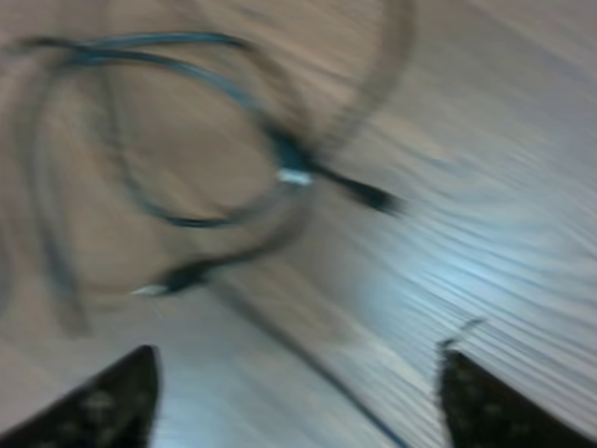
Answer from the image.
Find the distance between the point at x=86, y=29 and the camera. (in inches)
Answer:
11.0 inches.
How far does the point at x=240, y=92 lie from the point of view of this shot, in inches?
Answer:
10.6 inches.
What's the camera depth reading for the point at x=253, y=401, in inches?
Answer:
10.4 inches.
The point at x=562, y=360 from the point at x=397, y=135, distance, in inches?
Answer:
6.9 inches.
